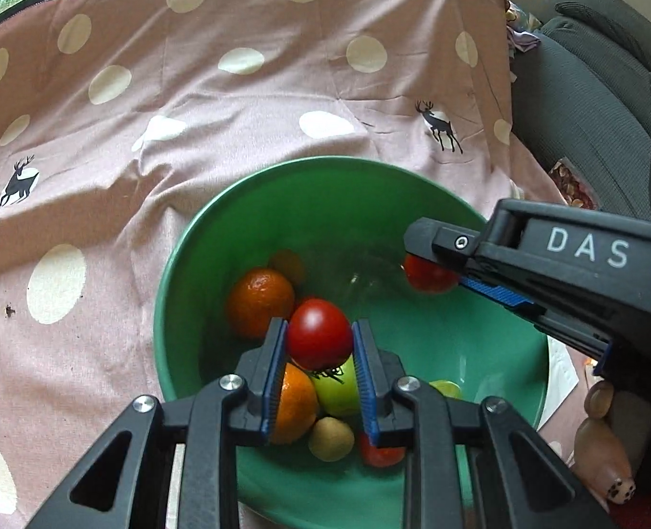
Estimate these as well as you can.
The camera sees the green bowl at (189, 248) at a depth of 12 cm.
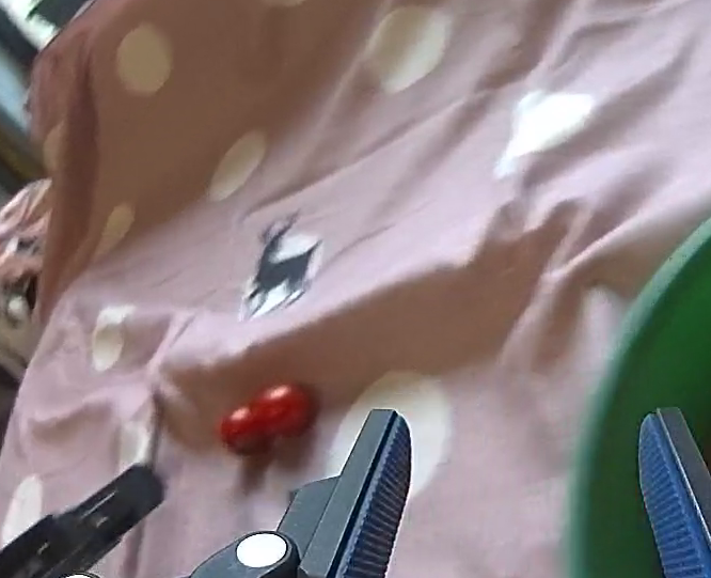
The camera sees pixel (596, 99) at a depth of 32 cm.
